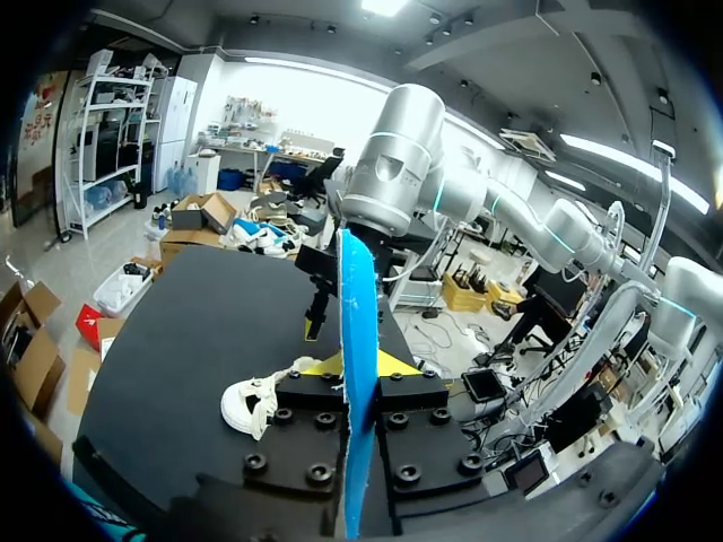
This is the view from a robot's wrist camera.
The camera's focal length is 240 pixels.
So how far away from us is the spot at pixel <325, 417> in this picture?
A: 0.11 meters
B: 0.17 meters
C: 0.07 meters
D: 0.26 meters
C: 0.07 meters
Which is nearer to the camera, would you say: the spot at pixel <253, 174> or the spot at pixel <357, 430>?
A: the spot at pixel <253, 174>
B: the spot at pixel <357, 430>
B: the spot at pixel <357, 430>
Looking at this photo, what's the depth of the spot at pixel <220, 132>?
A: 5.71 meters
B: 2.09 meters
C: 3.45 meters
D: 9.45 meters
C: 3.45 meters
